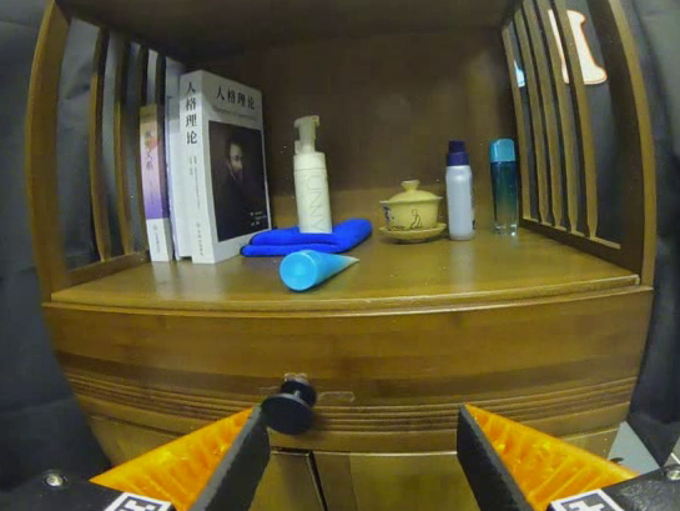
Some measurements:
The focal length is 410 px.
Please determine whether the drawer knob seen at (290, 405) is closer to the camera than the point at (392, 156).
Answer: yep
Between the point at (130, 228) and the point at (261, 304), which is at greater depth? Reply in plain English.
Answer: Seen from the camera, of the point at (130, 228) and the point at (261, 304) the further one is the point at (130, 228).
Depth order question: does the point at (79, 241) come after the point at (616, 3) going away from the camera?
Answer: yep
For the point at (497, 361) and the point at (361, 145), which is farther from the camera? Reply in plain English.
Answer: Depth comparison of the point at (497, 361) and the point at (361, 145): the farther is the point at (361, 145).
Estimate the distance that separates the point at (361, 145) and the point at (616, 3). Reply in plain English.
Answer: The vector from the point at (361, 145) to the point at (616, 3) has a length of 0.440m.
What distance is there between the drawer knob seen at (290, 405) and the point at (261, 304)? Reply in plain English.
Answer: Measured in 3D, the distance from the drawer knob seen at (290, 405) to the point at (261, 304) is 0.085m.
